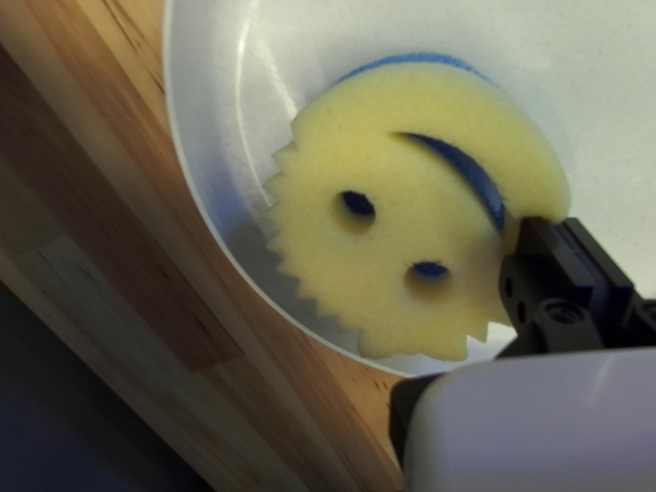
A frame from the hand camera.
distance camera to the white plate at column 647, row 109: 17.5 centimetres.
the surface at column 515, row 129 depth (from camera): 13.4 centimetres.
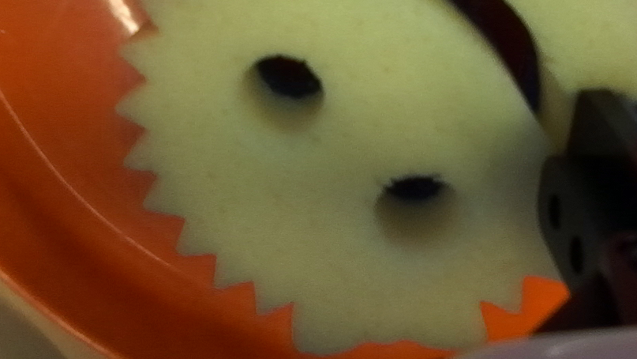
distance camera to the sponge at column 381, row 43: 15.2 centimetres.
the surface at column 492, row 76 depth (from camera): 15.2 centimetres.
